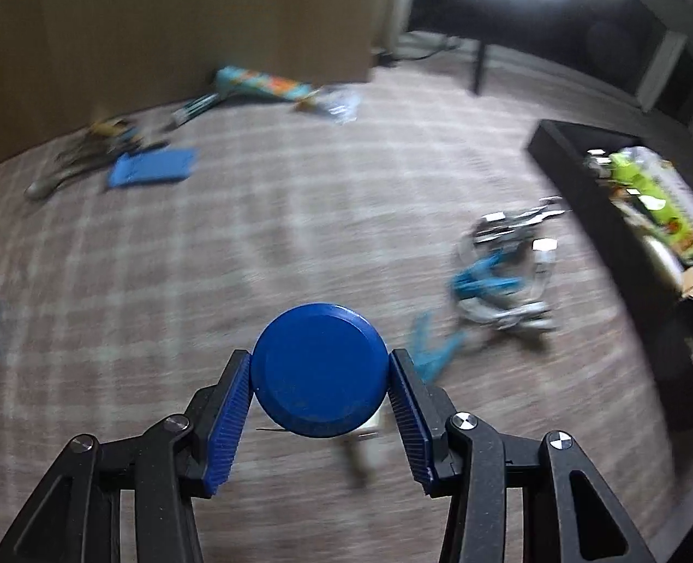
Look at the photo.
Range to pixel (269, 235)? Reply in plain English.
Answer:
In this image, the depth of pixel (269, 235) is roughly 8.6 inches.
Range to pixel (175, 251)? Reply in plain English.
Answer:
In this image, the depth of pixel (175, 251) is roughly 8.0 inches.
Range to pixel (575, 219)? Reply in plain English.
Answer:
In this image, the depth of pixel (575, 219) is roughly 10.6 inches.
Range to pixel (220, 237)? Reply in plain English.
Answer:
In this image, the depth of pixel (220, 237) is roughly 8.4 inches.
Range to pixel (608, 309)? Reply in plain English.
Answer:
In this image, the depth of pixel (608, 309) is roughly 8.8 inches.
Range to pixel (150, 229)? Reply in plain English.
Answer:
In this image, the depth of pixel (150, 229) is roughly 8.2 inches.
